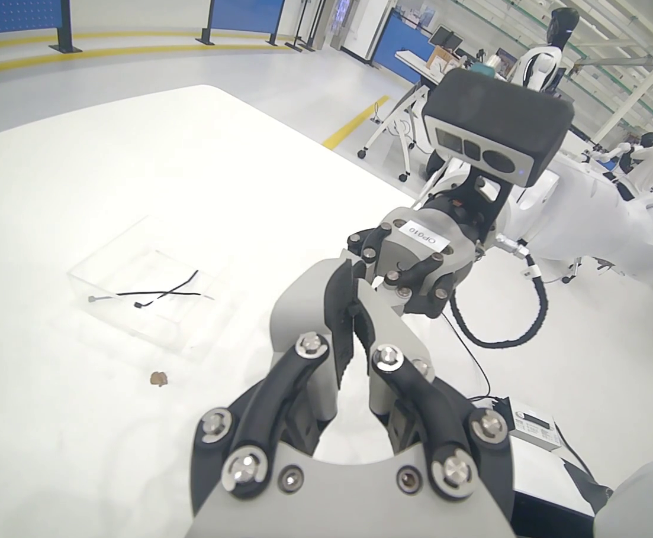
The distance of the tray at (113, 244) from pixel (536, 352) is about 201 cm.
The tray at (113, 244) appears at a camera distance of 30 cm.
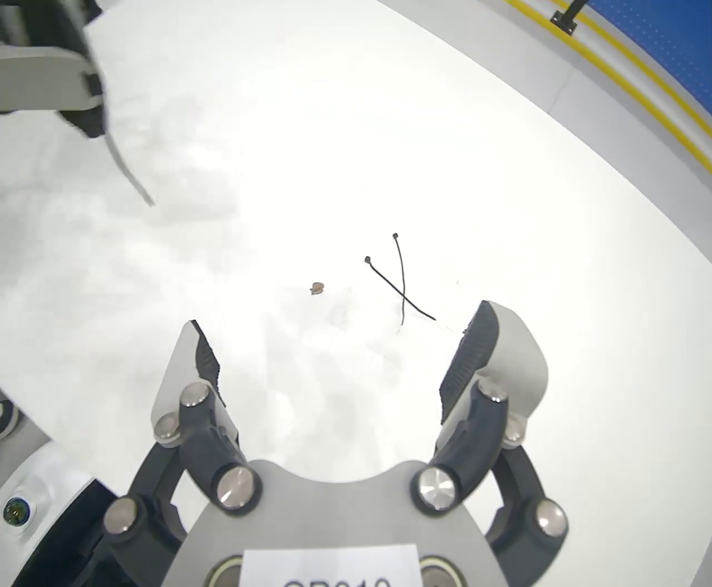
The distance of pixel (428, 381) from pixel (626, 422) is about 23 cm.
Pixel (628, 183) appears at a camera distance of 33 cm.
